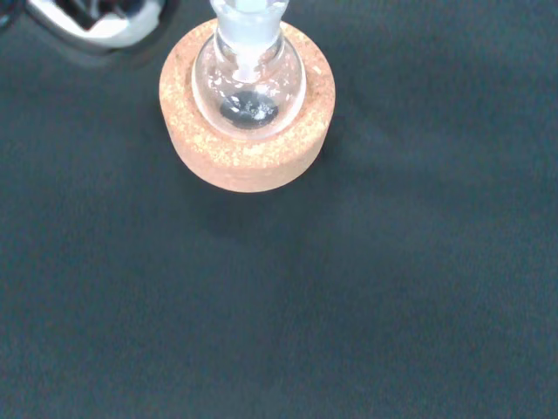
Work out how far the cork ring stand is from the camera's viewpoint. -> 22.9 cm.
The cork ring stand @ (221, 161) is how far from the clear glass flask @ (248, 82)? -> 3.5 cm.
